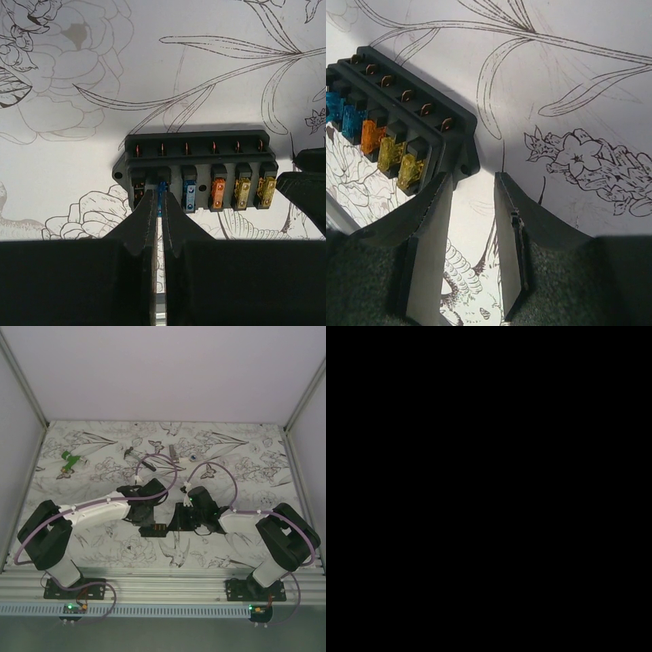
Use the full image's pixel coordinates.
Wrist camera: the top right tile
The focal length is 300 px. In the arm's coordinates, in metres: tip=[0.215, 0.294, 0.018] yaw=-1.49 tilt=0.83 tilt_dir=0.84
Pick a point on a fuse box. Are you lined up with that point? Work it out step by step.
Fuse box: at (402, 130)
Spot straight below the gripper: (479, 172)
Error right in the image ≈ -0.027 m
Error up in the image ≈ 0.023 m
Image right, in the arm's axes = (cos(yaw), sin(yaw)) = (cos(-1.49), sin(-1.49)) = (0.081, -0.997)
Image up, in the arm's axes = (-sin(yaw), cos(yaw)) = (0.997, 0.081)
Move = error right × image right + error up × image up = -0.027 × (0.081, -0.997) + 0.023 × (0.997, 0.081) = (0.021, 0.029) m
Goal = tip + move = (0.215, 0.294) + (0.021, 0.029) = (0.236, 0.323) m
Distance to move = √(0.021² + 0.029²) = 0.036 m
Lined up (within 0.02 m)? 0.036 ≥ 0.02, so no
